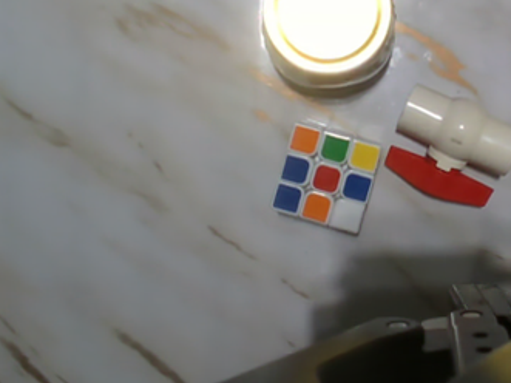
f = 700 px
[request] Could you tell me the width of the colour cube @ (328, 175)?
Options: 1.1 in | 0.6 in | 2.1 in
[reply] 2.1 in
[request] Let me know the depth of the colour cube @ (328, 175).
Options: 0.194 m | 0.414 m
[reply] 0.414 m
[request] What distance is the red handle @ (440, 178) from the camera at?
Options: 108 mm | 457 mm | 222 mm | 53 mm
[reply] 457 mm
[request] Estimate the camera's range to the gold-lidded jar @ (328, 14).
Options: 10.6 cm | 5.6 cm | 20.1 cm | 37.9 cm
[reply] 37.9 cm
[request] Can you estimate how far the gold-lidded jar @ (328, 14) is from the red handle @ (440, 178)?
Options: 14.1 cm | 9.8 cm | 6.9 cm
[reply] 14.1 cm
